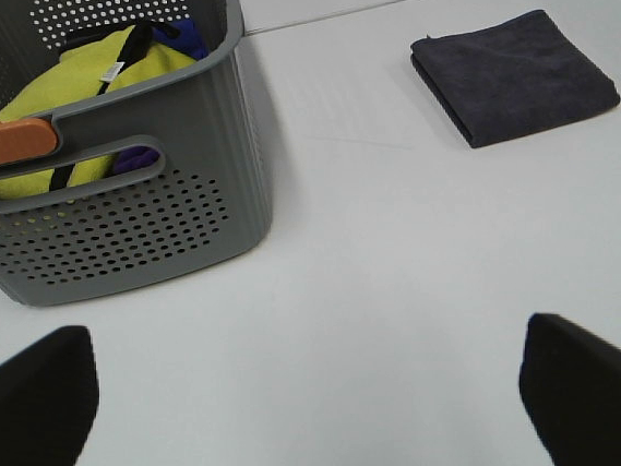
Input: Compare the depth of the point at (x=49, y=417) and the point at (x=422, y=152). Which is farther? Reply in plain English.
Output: Of the point at (x=49, y=417) and the point at (x=422, y=152), the one with the larger depth is the point at (x=422, y=152).
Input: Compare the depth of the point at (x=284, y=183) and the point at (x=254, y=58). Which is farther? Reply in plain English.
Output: Of the point at (x=284, y=183) and the point at (x=254, y=58), the one with the larger depth is the point at (x=254, y=58).
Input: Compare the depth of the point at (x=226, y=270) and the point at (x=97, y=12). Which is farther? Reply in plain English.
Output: Of the point at (x=226, y=270) and the point at (x=97, y=12), the one with the larger depth is the point at (x=97, y=12).
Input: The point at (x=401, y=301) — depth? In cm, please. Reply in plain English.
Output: The photo places the point at (x=401, y=301) at a depth of 40.5 cm.
